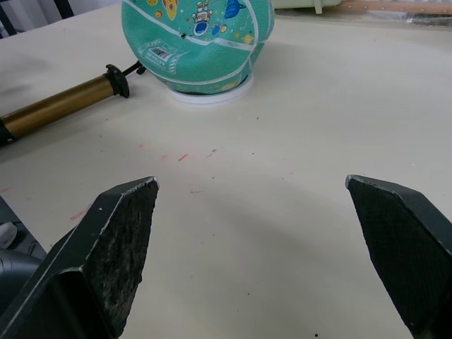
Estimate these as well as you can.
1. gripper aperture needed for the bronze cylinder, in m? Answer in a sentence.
I'd say 0.028 meters.
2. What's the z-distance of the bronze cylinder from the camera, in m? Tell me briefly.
0.321 meters or so.
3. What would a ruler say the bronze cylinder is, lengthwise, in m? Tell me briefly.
Around 0.129 meters, longest side.
